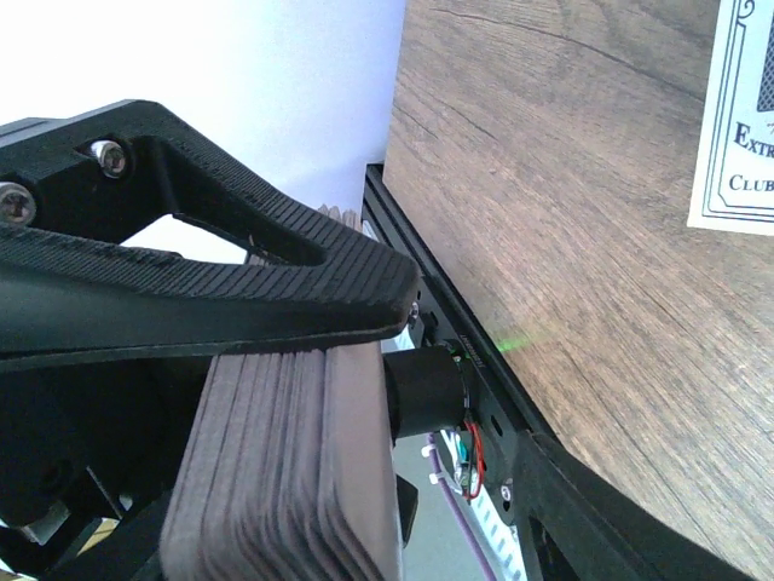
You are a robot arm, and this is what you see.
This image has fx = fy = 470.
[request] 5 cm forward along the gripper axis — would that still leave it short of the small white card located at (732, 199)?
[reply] Yes
